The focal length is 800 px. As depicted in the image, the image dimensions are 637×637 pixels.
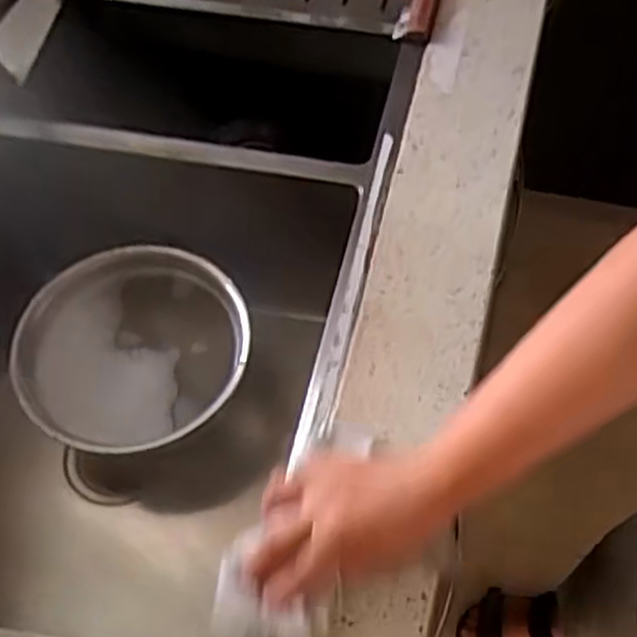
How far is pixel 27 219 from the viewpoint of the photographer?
83.2 centimetres

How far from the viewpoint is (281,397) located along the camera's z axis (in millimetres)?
912

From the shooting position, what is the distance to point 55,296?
0.82m

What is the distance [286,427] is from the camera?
0.91 meters

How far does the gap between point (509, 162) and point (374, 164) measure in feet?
0.38

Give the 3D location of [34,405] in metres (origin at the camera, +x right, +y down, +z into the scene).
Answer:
(-0.252, 0.085, 0.754)

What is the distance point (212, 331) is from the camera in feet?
2.67

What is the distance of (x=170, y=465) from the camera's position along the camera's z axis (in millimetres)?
870

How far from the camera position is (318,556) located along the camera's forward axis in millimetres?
488

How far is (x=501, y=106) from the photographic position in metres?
0.72

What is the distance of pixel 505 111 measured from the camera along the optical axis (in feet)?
2.36

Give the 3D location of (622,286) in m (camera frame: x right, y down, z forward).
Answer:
(0.157, -0.015, 0.403)

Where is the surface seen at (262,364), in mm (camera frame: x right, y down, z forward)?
(-58, 57, 901)
